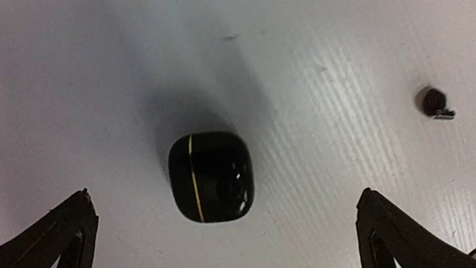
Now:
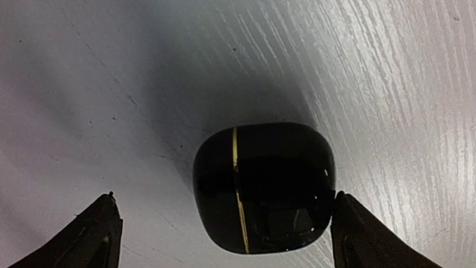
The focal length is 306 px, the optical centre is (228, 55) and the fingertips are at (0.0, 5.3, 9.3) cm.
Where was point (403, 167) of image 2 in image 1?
[297, 172]
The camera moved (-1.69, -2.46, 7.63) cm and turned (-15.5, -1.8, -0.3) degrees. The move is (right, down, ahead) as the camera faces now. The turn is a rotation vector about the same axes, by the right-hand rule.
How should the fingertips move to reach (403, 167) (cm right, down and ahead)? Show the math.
Same point in image 1: (297, 172)
Lens distortion: too large to triangulate
Depth: about 10.2 cm
Right of the camera: about 6.9 cm
Down from the camera: about 4.4 cm
Offset = (right, down, depth) - fingertips = (6.9, 4.4, 10.2) - (0.0, 5.3, 9.3) = (6.9, -0.9, 0.9) cm
Between the fingers? no
